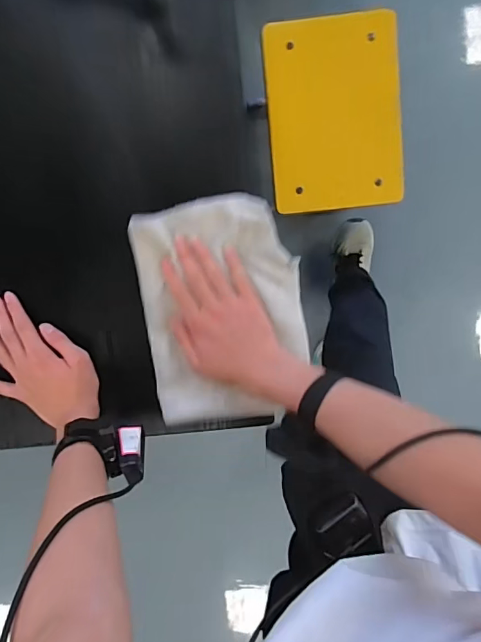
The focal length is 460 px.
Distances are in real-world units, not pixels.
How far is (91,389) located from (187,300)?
0.154 meters

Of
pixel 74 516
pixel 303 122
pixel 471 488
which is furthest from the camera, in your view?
pixel 303 122

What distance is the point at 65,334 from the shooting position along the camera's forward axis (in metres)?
0.543

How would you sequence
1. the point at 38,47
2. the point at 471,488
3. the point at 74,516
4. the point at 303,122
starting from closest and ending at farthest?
1. the point at 471,488
2. the point at 74,516
3. the point at 38,47
4. the point at 303,122

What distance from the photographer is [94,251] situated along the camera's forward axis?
54.5 cm

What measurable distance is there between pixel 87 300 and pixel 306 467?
12.29 inches

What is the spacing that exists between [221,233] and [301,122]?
0.440m

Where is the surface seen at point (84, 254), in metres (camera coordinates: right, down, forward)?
(-0.188, -0.080, 0.547)

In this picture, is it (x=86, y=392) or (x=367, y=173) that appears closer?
(x=86, y=392)

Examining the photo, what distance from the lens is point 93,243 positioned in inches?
21.46

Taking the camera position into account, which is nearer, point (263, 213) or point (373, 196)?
point (263, 213)

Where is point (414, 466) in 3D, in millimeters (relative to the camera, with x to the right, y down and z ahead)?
(136, 114, 373)

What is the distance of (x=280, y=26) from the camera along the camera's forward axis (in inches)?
31.23

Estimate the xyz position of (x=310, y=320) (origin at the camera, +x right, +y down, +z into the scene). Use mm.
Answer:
(193, -4, 1303)

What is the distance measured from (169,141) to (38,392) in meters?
0.329

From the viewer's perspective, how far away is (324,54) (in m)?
0.817

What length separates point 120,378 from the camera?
54.9 cm

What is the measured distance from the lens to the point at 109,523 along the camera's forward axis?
0.395m

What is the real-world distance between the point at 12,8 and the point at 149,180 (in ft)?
0.762

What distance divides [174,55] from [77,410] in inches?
16.15

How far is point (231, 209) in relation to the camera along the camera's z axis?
0.516 metres

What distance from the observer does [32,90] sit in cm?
51.2

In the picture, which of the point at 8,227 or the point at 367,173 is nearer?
the point at 8,227
